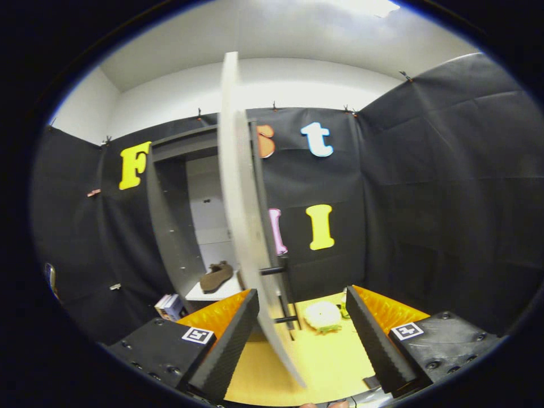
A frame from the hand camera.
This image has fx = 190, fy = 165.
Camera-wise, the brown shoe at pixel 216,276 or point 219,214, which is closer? The brown shoe at pixel 216,276.
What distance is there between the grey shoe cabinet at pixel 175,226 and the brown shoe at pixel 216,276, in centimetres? About 26.5 centimetres.
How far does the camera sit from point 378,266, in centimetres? About 99.8 centimetres.
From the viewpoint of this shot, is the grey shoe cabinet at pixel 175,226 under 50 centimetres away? No.
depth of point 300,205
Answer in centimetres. About 106.8 centimetres.
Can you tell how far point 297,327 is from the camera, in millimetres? About 628 millimetres.
